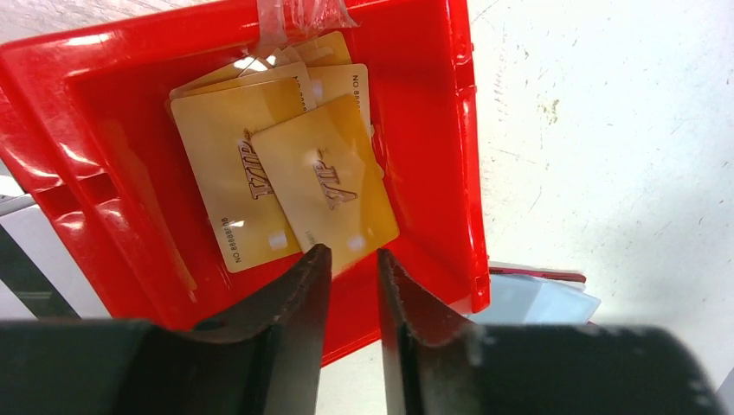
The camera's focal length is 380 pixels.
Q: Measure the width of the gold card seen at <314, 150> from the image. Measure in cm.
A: 5.4
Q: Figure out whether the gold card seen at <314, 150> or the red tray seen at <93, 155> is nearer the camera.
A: red tray
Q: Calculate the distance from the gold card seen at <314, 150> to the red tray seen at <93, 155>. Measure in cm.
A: 10.1
